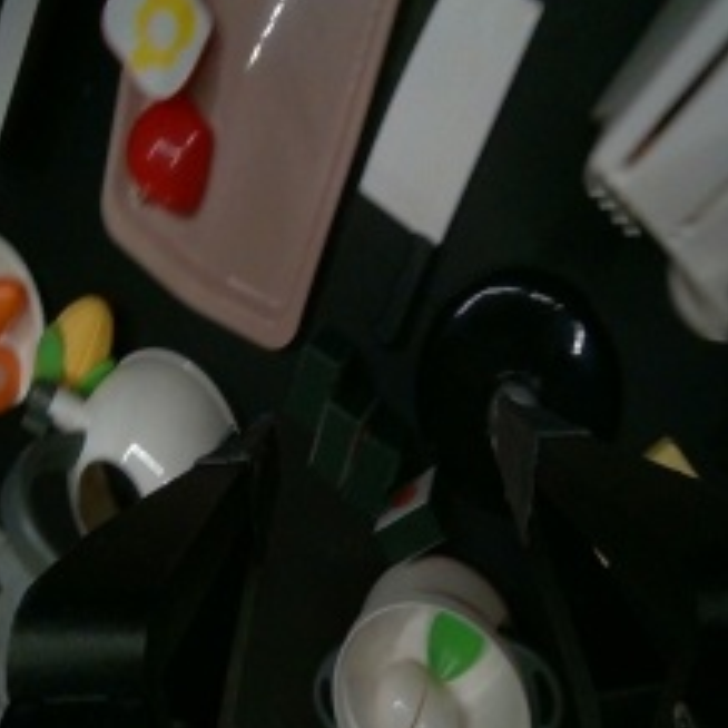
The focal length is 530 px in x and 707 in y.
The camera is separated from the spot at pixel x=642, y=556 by 0.081 metres.
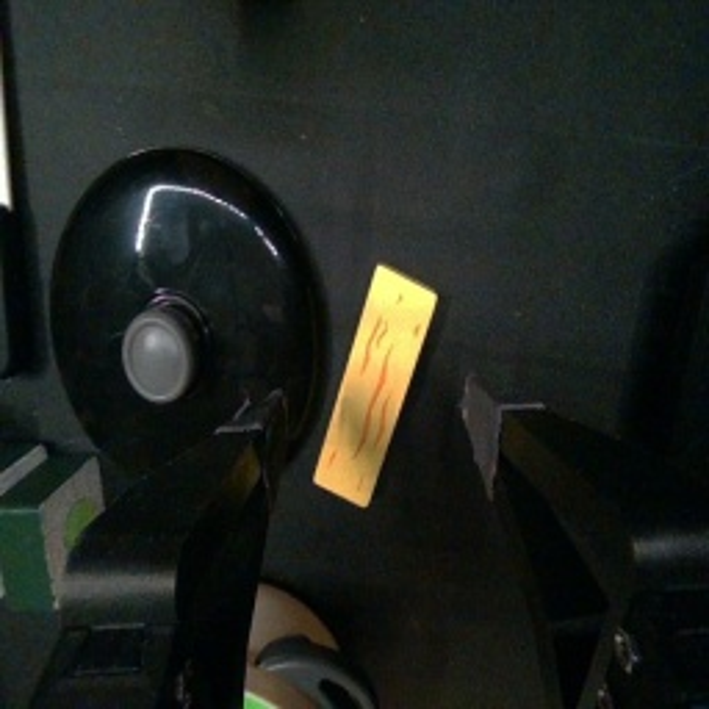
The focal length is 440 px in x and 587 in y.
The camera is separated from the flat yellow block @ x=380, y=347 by 0.175 metres.
